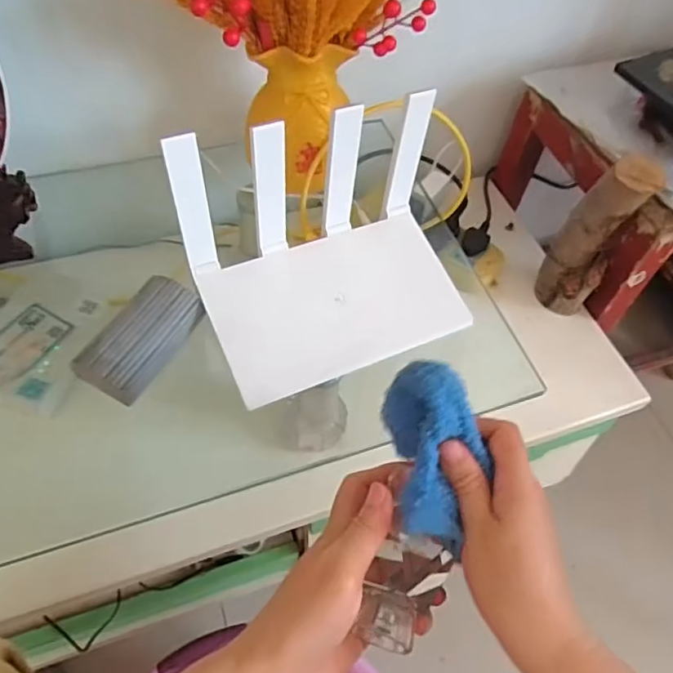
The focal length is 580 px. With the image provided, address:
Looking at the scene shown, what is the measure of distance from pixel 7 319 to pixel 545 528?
0.563m

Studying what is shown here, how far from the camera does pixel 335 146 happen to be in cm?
47.3

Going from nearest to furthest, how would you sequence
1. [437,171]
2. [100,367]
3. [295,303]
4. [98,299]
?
[100,367], [295,303], [98,299], [437,171]

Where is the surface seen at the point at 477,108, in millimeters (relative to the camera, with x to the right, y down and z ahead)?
(193, -312, 794)

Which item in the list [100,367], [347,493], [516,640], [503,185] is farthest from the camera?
[503,185]

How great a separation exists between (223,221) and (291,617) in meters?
0.583

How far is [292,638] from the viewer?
0.984ft

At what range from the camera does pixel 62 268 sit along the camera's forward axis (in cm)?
62.1

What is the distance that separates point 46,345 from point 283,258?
0.279 metres

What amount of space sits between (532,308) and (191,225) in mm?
480

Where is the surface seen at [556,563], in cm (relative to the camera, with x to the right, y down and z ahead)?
(12.1, 12.5, 32.0)

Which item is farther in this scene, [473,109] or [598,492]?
[598,492]

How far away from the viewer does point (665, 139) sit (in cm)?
66.2

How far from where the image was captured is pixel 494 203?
0.801 meters

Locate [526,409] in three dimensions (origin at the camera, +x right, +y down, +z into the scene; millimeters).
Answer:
(236, 91, 723)

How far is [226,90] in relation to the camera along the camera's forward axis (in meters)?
0.724

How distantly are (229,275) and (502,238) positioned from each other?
1.438 ft

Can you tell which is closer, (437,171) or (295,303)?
(295,303)

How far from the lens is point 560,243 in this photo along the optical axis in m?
0.670

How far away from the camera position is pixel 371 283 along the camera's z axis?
1.781ft

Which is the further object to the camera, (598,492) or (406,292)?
(598,492)

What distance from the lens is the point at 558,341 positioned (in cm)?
74.4

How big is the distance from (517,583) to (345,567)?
0.092 meters
